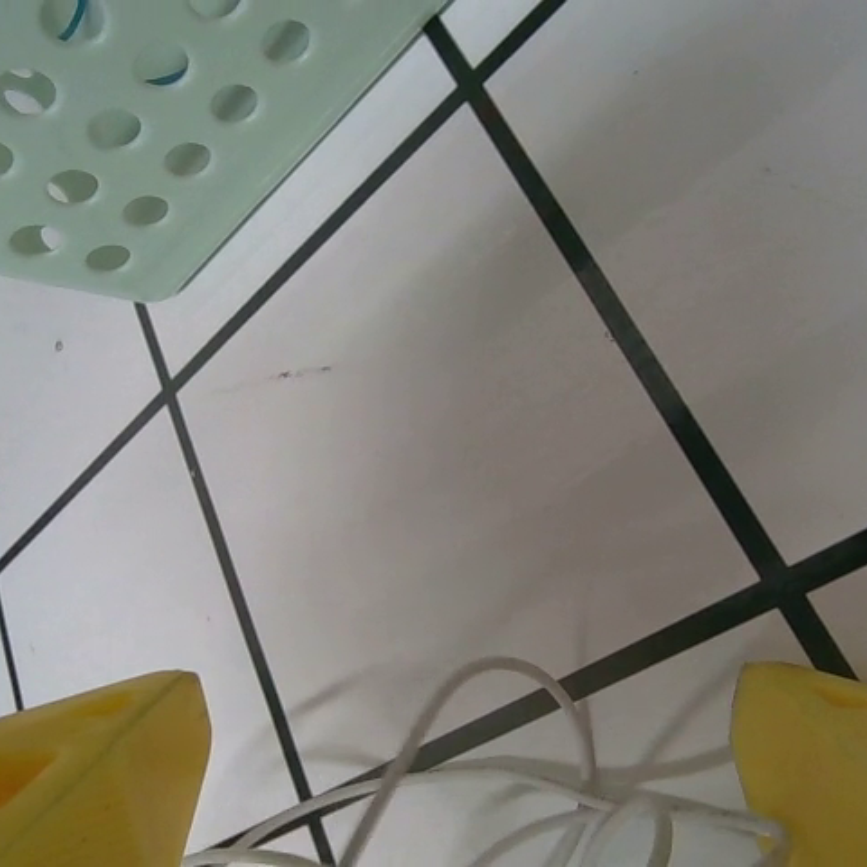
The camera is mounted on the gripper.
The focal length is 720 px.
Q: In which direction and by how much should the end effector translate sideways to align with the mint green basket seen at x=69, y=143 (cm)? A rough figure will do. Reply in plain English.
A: The arm's lateral step to align the jaws with the mint green basket seen at x=69, y=143 is 7 centimeters left.
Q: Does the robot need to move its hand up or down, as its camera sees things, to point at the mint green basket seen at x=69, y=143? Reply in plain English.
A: In the wrist camera image, pointing straight at the mint green basket seen at x=69, y=143 requires the gripper to move up.
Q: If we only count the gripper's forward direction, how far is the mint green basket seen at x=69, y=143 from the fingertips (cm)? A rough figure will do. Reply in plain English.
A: The remaining forward travel before the fingers are even with the mint green basket seen at x=69, y=143 is 6 centimeters.
